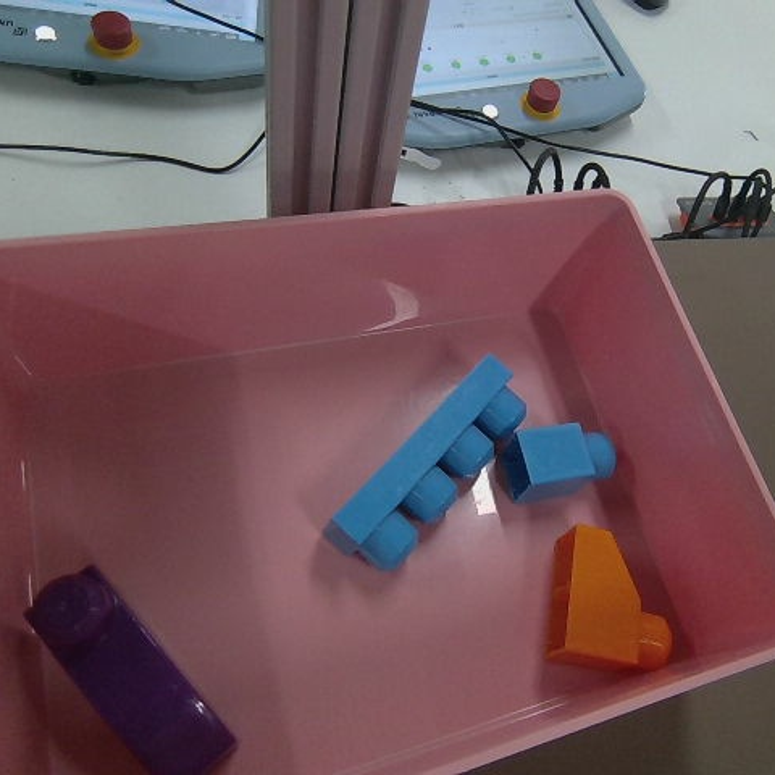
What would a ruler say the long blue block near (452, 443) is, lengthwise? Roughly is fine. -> 120 mm
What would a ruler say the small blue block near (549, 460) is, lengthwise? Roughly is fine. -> 61 mm
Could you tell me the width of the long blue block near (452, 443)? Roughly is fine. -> 36 mm
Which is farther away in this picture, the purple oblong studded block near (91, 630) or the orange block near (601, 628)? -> the orange block
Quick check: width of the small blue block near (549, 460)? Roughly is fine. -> 37 mm
